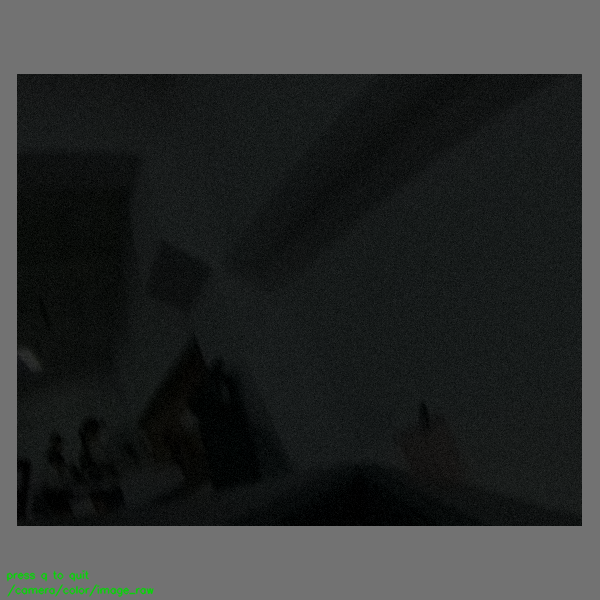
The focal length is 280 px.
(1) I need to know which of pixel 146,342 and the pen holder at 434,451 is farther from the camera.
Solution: Farther: pixel 146,342
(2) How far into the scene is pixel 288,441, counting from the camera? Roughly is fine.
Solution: The camera is 87 centimeters from pixel 288,441.
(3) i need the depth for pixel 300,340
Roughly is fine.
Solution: Roughly 103 centimeters.
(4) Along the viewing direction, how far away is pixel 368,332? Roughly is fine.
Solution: It's 79 centimeters away.
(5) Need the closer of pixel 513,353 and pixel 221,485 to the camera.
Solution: Pixel 513,353.
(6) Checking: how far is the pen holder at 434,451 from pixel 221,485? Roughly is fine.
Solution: Roughly 87 centimeters.
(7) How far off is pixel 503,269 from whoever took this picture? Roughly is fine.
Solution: It's 49 centimeters away.
